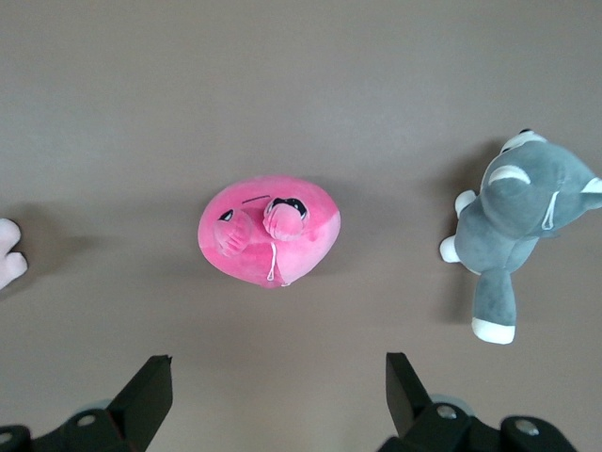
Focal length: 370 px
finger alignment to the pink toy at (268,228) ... left: 2.4 cm, up: 3.3 cm
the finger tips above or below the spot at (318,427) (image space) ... above
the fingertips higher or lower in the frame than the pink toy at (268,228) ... lower
